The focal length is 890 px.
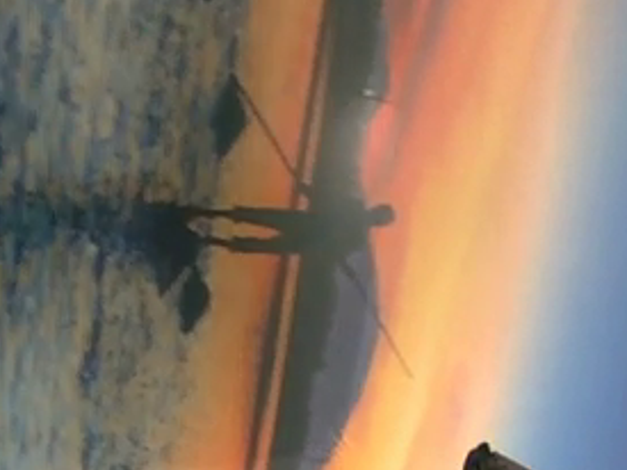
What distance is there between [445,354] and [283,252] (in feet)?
0.192

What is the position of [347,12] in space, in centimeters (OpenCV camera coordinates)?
(0.7, -4.8, 20.6)

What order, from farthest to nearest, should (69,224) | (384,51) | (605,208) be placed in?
(605,208) → (384,51) → (69,224)

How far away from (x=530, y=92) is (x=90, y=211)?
0.112 meters

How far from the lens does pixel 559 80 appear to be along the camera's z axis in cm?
23.5

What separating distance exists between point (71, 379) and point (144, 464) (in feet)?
0.098

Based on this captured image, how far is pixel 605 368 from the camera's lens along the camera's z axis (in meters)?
0.273

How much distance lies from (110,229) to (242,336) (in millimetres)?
43

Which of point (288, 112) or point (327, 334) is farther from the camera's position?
point (327, 334)

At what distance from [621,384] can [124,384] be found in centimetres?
15.7

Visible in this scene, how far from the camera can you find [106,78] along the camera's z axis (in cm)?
18.6

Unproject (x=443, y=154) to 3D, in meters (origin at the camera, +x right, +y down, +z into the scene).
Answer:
(0.031, -0.019, 0.225)

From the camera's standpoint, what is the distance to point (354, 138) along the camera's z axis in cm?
21.5

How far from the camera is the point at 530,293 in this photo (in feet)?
0.820

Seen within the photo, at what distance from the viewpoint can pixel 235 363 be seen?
0.216 metres

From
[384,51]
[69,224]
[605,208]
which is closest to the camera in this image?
[69,224]

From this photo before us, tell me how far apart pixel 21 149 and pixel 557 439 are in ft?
0.587

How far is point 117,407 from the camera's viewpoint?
0.206m

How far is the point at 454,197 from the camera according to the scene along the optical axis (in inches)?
9.06

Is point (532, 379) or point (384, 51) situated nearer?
point (384, 51)

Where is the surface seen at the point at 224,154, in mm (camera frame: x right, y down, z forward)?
(-20, -18, 202)

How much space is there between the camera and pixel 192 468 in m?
0.218

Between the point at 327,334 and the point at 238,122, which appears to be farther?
the point at 327,334
